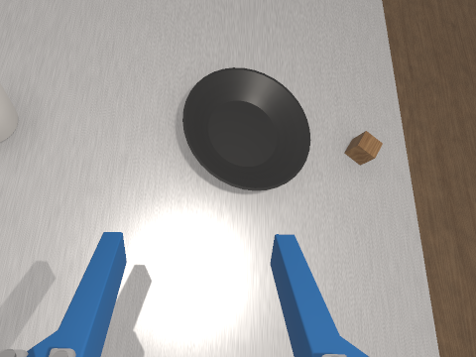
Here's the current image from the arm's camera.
**how much do we shift the wrist sideways to center the fingers on the block**
Right 8 in

**Robot hand: nearer to the plate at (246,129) or to the point at (229,50)?**
The plate

**lateral/vertical alignment correction for the point at (223,275)**
Right 1 in, then down 6 in

